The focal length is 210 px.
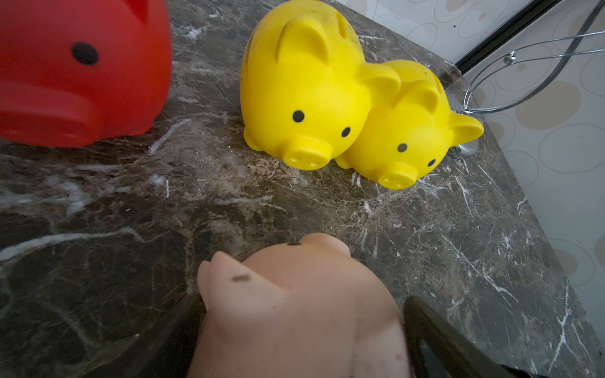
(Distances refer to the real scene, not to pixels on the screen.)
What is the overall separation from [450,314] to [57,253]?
13.62 inches

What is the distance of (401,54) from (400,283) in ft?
1.412

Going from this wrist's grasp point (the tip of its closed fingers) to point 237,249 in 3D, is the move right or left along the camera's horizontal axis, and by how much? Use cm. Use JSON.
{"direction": "left", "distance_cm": 4.7}

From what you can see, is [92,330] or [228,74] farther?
[228,74]

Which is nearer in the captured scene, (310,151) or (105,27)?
(105,27)

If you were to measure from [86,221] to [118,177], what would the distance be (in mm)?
30

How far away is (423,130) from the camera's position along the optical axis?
17.0 cm

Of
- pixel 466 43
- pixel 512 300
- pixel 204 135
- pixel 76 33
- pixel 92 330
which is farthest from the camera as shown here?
pixel 466 43

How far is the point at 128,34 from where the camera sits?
89mm

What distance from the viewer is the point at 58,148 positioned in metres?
0.130

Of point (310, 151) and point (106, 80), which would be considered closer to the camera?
point (106, 80)

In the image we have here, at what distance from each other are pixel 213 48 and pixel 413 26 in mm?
526

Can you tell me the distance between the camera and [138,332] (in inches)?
4.68

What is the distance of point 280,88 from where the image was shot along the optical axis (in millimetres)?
128

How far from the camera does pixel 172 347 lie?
7.5cm

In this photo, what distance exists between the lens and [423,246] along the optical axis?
26.1 centimetres

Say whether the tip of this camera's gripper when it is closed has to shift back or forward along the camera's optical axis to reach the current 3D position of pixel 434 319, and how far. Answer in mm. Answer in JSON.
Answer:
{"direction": "back", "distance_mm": 17}

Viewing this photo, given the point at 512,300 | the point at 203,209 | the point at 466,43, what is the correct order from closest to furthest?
the point at 203,209
the point at 512,300
the point at 466,43

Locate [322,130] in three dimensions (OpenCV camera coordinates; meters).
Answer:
(0.015, -0.036, 0.139)

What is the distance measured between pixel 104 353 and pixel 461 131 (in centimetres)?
27.8

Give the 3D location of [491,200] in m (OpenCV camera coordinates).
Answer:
(0.365, 0.021, 0.402)

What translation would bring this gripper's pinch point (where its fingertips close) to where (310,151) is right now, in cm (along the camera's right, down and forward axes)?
(0.7, -7.4, 4.8)

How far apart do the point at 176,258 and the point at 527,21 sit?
2.870ft

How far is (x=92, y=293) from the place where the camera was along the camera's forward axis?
116mm

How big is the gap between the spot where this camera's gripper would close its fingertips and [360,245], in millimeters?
135

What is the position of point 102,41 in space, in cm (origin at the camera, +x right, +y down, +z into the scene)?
(-7.8, -5.4, 8.3)

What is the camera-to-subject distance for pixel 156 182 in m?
0.149
